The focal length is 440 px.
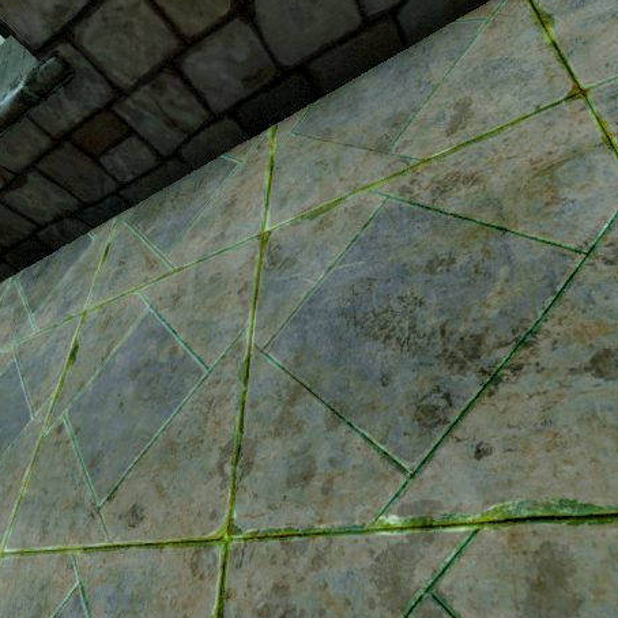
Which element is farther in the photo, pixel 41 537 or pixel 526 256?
pixel 41 537

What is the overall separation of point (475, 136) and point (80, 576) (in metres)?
2.08

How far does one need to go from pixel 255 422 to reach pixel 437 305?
0.70 m

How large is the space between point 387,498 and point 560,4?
1.82 m

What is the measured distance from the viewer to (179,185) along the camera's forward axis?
2.57 metres

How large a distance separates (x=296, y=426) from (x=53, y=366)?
1.66 m

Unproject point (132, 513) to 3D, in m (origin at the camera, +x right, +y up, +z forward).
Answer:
(-0.63, -0.74, 1.52)

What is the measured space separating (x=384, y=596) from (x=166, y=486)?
85cm

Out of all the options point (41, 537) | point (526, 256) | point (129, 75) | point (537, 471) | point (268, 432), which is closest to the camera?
point (537, 471)

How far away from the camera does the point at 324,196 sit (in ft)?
5.97

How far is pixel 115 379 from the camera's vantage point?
77.7 inches

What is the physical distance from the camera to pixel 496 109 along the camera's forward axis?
1.56m

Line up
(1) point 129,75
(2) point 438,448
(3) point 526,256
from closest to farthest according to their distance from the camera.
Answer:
(2) point 438,448, (3) point 526,256, (1) point 129,75

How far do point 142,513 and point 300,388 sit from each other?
2.40 feet

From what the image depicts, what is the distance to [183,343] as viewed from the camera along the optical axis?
1.84 meters

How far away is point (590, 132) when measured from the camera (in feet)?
4.34

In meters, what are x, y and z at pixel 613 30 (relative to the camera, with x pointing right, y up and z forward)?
(0.98, 0.89, 1.46)

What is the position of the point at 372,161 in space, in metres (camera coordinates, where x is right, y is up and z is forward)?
(0.25, 0.58, 1.77)

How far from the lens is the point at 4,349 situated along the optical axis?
2.76 metres

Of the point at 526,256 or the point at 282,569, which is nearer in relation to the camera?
the point at 282,569

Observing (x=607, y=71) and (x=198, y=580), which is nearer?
(x=198, y=580)

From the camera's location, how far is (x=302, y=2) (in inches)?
73.4

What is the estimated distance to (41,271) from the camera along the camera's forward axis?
3058mm
